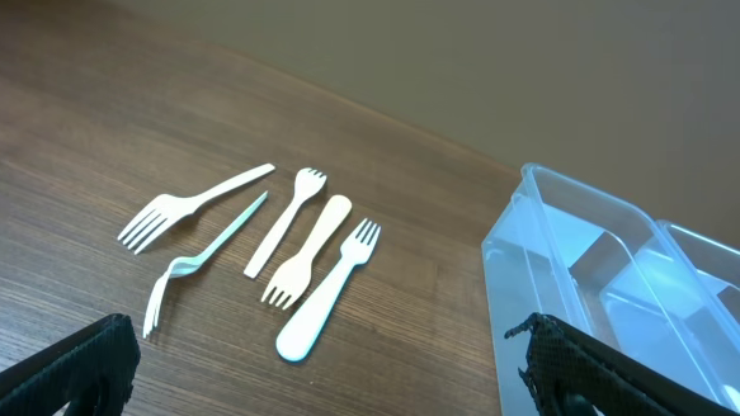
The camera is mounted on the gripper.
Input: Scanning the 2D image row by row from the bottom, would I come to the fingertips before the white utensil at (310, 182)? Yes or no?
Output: Yes.
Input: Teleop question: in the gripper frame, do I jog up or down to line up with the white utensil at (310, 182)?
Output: You'd move down.
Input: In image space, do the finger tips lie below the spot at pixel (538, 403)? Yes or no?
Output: No.
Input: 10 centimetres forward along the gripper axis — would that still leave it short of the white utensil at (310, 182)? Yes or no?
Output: yes
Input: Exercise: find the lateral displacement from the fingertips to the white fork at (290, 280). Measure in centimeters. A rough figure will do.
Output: That's 3 centimetres to the left.
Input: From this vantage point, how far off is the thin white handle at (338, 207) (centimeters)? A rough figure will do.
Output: About 40 centimetres.
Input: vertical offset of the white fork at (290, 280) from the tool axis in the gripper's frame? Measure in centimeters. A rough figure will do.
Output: It's 13 centimetres down.
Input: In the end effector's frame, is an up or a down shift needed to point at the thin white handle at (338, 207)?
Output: Shift down.
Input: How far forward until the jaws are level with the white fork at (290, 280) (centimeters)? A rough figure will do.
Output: 18 centimetres ahead.
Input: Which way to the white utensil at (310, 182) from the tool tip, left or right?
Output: Should be left.
